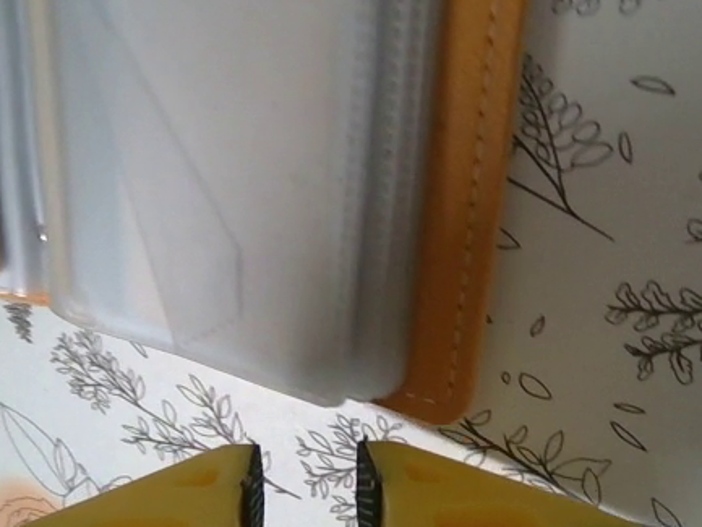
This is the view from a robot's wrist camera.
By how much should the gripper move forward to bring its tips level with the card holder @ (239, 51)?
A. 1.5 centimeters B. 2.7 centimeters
A. 1.5 centimeters

